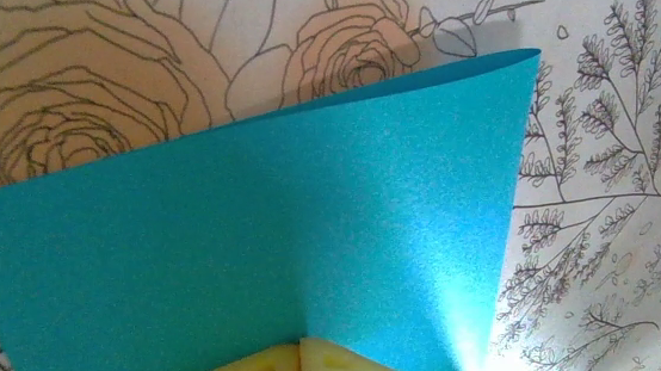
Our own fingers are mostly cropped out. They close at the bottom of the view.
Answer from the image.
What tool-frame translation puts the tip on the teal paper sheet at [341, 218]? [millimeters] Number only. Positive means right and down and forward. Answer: [7, -32, 3]
